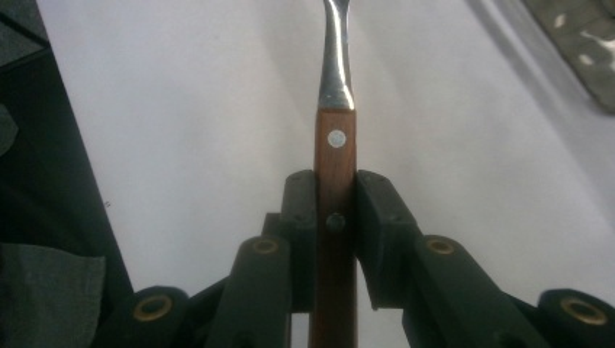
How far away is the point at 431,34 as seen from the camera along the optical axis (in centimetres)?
17.1

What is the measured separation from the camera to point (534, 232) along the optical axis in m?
0.15

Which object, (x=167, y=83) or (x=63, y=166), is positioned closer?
(x=167, y=83)

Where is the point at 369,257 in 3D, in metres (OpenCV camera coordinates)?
(0.015, 0.020, 0.077)

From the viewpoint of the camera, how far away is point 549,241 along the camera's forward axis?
14.8cm

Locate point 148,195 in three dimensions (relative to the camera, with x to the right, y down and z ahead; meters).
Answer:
(-0.081, 0.011, 0.160)

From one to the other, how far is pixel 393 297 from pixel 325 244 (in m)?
0.02

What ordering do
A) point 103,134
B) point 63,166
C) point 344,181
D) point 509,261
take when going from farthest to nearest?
1. point 63,166
2. point 103,134
3. point 509,261
4. point 344,181

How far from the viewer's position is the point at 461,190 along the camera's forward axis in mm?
154

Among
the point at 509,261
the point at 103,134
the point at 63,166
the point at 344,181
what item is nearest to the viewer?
the point at 344,181

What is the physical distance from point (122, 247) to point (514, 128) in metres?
0.21

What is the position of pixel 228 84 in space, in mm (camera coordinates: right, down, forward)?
(-42, -48, 170)

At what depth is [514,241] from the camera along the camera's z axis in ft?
0.49

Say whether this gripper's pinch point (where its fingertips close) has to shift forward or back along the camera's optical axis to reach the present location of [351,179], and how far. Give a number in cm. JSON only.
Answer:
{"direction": "back", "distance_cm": 2.3}

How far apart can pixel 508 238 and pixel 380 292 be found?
110 mm

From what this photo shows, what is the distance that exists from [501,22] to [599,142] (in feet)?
0.26

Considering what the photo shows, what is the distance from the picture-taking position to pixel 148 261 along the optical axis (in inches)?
6.05

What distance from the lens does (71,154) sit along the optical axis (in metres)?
0.24

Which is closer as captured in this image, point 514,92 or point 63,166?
point 514,92

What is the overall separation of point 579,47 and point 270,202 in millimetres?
168

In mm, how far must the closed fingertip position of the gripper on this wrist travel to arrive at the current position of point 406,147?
66

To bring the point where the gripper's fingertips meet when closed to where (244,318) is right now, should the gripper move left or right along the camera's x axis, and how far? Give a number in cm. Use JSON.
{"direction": "left", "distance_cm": 1.8}

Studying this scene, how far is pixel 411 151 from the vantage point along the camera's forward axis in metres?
0.16

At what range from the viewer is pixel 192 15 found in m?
0.18

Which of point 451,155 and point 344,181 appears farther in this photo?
point 451,155

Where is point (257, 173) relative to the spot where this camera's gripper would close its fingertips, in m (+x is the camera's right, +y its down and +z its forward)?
(-0.034, -0.007, 0.047)

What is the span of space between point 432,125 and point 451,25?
2.34 inches
